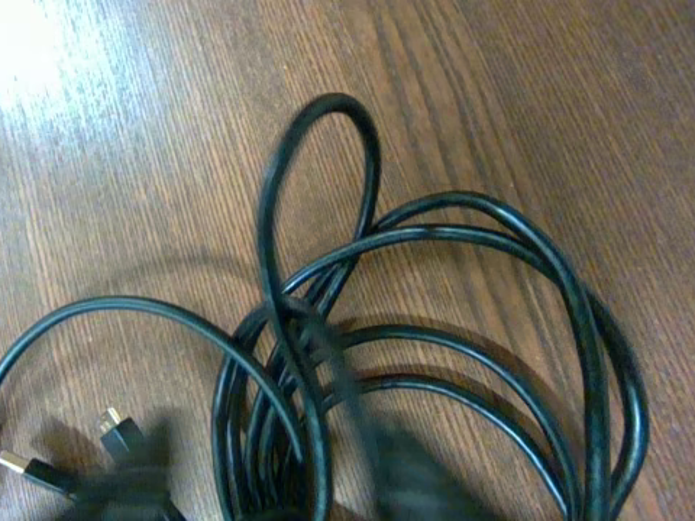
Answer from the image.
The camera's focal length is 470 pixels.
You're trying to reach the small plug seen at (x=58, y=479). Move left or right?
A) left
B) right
A
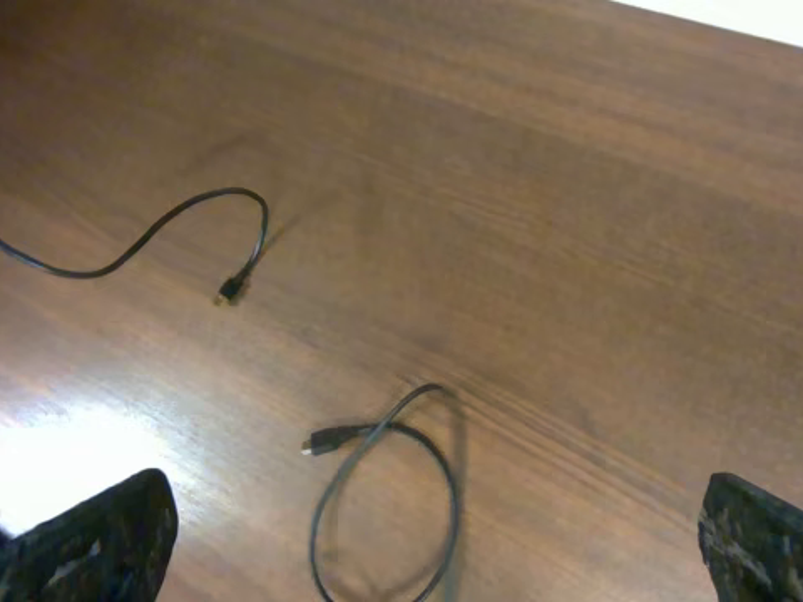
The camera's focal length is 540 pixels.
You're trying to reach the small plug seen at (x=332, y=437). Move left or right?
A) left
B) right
A
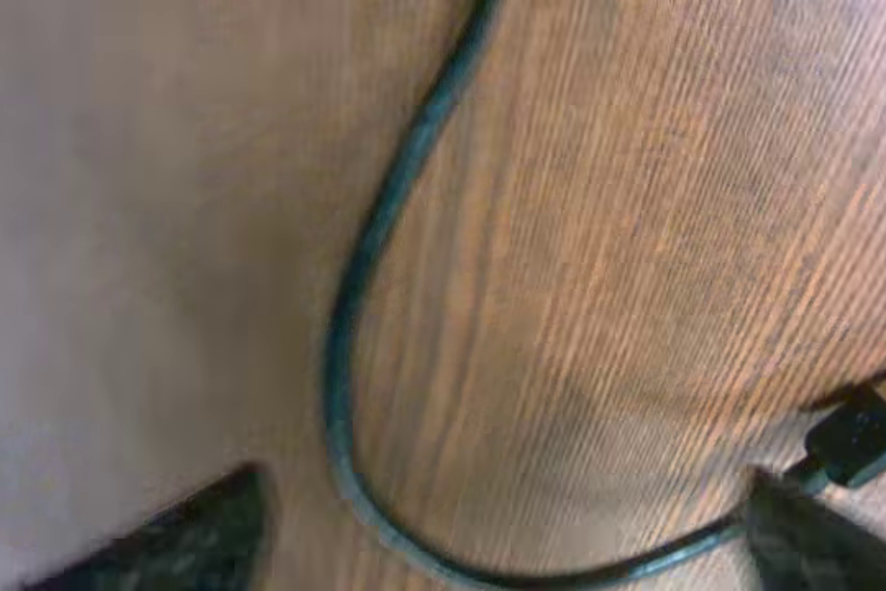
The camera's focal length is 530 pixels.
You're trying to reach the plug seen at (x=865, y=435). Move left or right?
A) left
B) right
B
